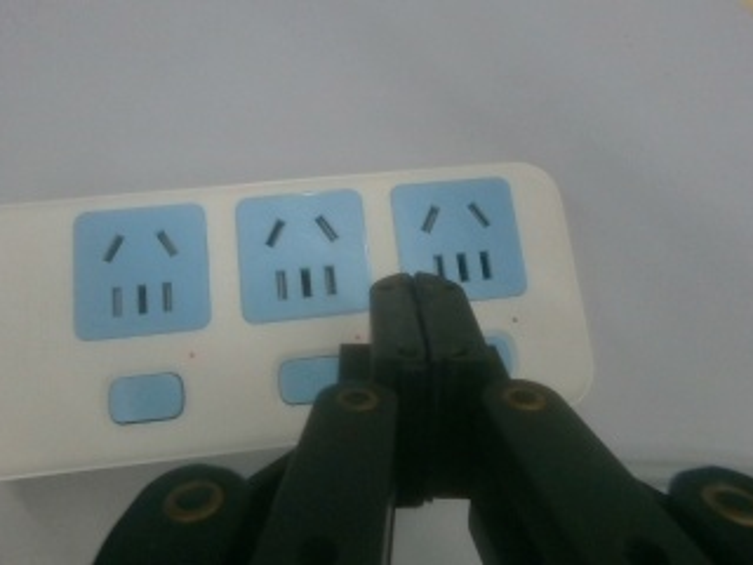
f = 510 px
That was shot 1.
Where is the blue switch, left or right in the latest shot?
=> left
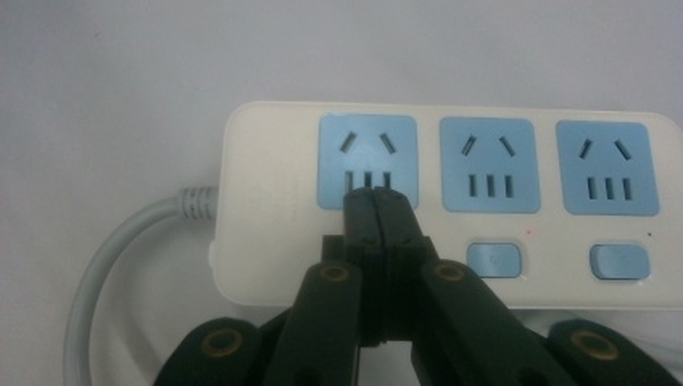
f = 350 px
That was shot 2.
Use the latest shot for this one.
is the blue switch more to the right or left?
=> right
